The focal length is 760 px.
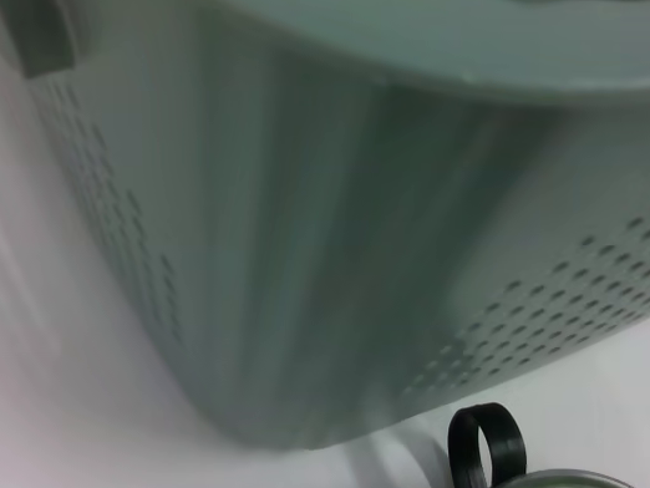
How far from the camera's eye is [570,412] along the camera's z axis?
0.252m

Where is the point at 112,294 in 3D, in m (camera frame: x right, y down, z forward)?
(-0.068, 0.016, 0.242)

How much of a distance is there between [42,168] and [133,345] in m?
0.072

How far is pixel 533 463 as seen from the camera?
9.48 inches

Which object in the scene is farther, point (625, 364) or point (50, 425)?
point (625, 364)

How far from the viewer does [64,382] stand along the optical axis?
0.742ft

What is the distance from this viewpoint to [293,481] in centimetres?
22.6

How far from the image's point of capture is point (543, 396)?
0.253m

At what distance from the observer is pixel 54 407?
22.2 centimetres

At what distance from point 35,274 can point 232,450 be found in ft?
0.275

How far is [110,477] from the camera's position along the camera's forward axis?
217 mm

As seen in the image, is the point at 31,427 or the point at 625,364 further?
the point at 625,364

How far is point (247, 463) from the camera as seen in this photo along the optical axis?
0.225 m

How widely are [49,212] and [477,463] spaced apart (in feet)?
0.513

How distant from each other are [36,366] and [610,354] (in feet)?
0.614

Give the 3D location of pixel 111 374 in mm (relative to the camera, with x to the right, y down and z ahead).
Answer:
(-65, 40, 230)

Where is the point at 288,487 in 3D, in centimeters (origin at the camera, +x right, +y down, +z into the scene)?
(-1.1, 7.1, 22.4)

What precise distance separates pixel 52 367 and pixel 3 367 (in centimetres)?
1.4

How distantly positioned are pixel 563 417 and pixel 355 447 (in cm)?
7.0

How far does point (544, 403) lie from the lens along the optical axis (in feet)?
0.826
